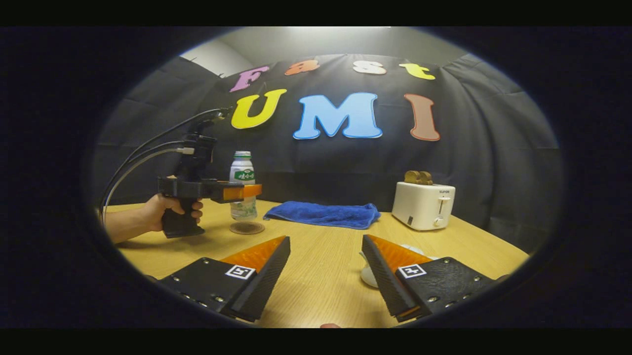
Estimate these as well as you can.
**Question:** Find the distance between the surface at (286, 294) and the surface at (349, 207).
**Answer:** ~15.8 in

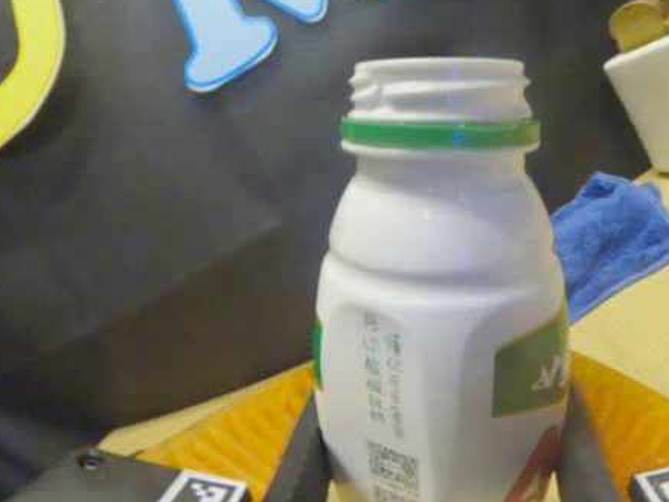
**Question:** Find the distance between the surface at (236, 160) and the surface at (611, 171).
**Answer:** ~17.4 in

